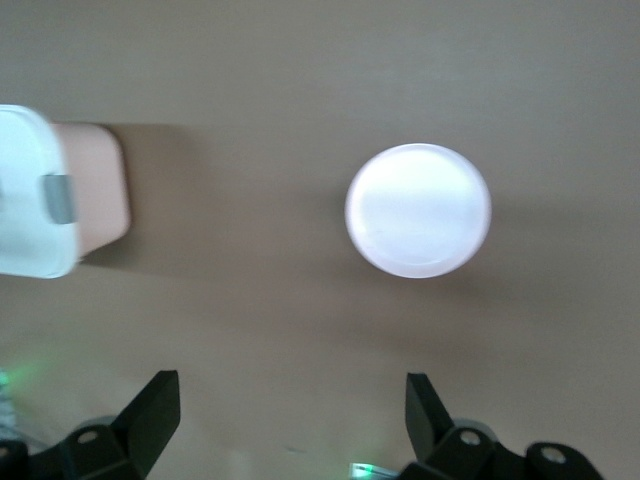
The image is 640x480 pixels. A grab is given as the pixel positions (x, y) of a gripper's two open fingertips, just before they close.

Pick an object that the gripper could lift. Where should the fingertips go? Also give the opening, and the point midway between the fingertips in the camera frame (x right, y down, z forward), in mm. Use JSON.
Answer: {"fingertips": [[419, 246], [429, 287]], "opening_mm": 63, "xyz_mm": [145, 37, 550]}

